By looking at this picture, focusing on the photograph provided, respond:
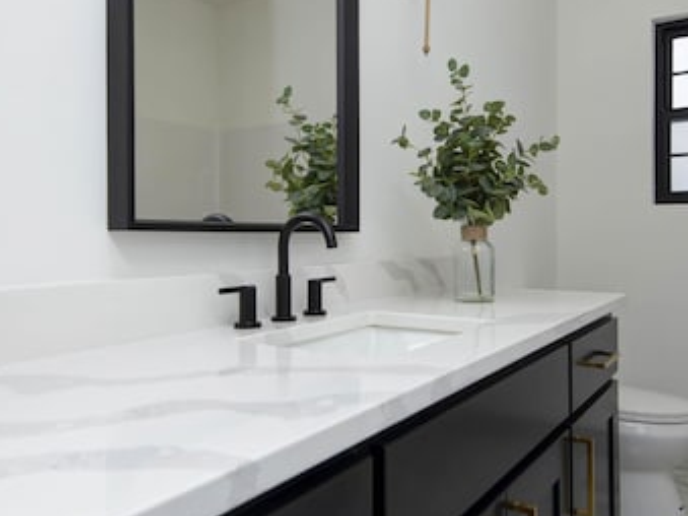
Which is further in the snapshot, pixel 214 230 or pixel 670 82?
pixel 670 82

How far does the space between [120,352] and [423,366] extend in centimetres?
44

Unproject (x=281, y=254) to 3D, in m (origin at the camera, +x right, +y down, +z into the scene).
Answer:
(-0.12, -0.01, 1.22)

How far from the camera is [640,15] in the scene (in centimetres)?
265

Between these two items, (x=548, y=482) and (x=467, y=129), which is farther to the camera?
(x=467, y=129)

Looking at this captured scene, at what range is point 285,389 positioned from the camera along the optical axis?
0.71m

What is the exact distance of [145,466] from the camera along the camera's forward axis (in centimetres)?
48

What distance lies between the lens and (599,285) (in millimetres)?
2818

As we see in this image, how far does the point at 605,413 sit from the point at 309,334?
32.3 inches

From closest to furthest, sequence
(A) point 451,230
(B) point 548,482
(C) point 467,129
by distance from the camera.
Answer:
(B) point 548,482 → (C) point 467,129 → (A) point 451,230

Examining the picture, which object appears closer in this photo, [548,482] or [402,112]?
[548,482]

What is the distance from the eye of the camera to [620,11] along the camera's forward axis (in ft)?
8.88

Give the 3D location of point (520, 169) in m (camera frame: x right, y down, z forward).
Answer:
(0.48, -0.24, 1.65)

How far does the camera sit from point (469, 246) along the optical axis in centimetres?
163

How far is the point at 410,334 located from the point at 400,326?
1.2 inches

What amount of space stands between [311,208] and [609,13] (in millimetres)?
2105

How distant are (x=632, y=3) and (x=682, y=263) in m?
1.18

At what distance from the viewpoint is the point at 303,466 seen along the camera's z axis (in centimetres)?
54

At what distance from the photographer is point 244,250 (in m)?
1.29

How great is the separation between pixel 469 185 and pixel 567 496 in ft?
2.53

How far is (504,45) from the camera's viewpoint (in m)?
2.37

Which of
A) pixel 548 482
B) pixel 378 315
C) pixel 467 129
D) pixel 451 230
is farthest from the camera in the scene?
pixel 451 230

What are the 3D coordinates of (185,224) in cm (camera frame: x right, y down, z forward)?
(-27, -6, 113)
